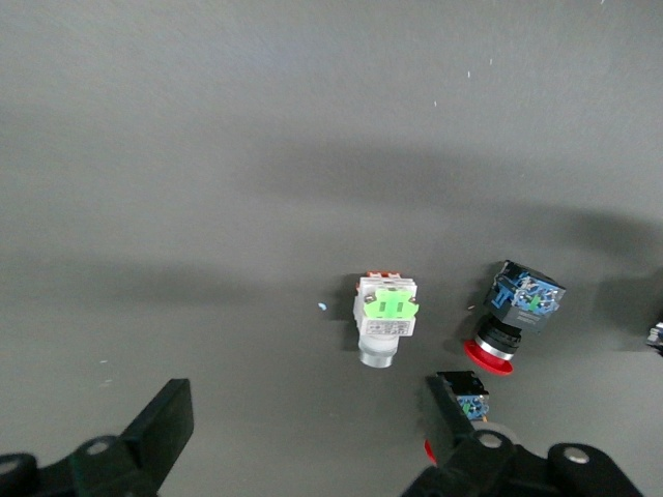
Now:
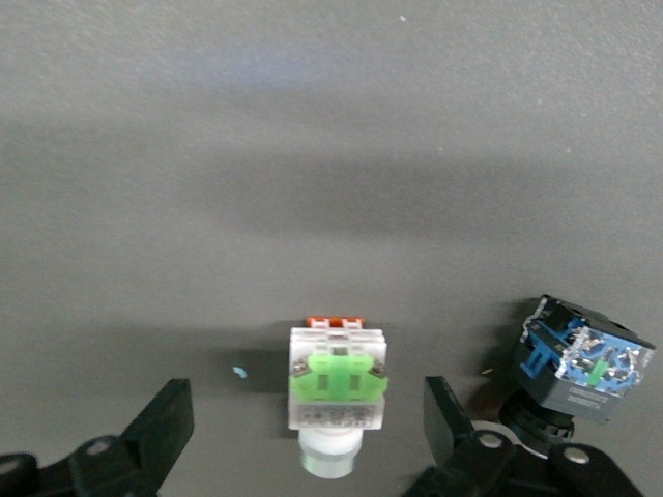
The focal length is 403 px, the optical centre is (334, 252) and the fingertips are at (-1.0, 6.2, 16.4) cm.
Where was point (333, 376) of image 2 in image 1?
[388, 303]
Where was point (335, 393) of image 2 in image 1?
[388, 313]
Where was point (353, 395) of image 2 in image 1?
[398, 314]
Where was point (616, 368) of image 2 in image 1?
[545, 300]
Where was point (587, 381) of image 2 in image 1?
[528, 308]
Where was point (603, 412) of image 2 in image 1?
[537, 327]
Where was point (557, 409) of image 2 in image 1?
[511, 324]
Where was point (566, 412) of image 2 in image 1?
[516, 326]
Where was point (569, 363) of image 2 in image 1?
[518, 297]
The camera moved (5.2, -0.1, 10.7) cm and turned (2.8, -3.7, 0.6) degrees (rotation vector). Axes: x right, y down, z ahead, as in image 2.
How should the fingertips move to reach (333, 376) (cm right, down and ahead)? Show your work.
Same point in image 1: (388, 303)
Lens distortion: small
Corrected for the turn = (388, 303) rotated by (-2.8, 3.7, -0.6) degrees = (416, 323)
Parallax in x = 416 − 333 = 83 px
Pixels from centre = 416 − 334 = 82 px
Depth = (focal length × move right − pixels from centre × move ahead) ÷ parallax = (403 × 5.2 − 82 × 10.7) ÷ 83 = (2095.6 − 877.4) ÷ 83 = 1218.2 ÷ 83 = 14.7 cm
Right of the camera = (x − centre x) × depth ÷ focal length = (333 − 334) × 14.7 ÷ 403 = 0.0 cm
Down from the camera = (y − centre y) × depth ÷ focal length = (376 − 252) × 14.7 ÷ 403 = 4.5 cm
From the fingertips = (right, down, depth) − fingertips = (0.0, 4.5, 14.7) − (-1.0, 6.2, 16.4) = (1.0, -1.7, -1.7) cm
Would the fingertips close on that exact spot? no
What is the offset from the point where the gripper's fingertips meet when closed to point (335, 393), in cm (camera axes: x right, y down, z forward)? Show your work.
Same point in image 1: (388, 313)
Lens distortion: small
Corrected for the turn = (388, 313) rotated by (-2.8, 3.7, -0.6) degrees = (416, 333)
Parallax in x = 416 − 335 = 81 px
Pixels from centre = 416 − 334 = 82 px
Depth = (focal length × move right − pixels from centre × move ahead) ÷ parallax = (403 × 5.2 − 82 × 10.7) ÷ 81 = (2095.6 − 877.4) ÷ 81 = 1218.2 ÷ 81 = 15.0 cm
Right of the camera = (x − centre x) × depth ÷ focal length = (335 − 334) × 15.0 ÷ 403 = 0.0 cm
Down from the camera = (y − centre y) × depth ÷ focal length = (393 − 252) × 15.0 ÷ 403 = 5.2 cm
From the fingertips = (right, down, depth) − fingertips = (0.0, 5.2, 15.0) − (-1.0, 6.2, 16.4) = (1.0, -1.0, -1.4) cm
Would the fingertips close on that exact spot? yes
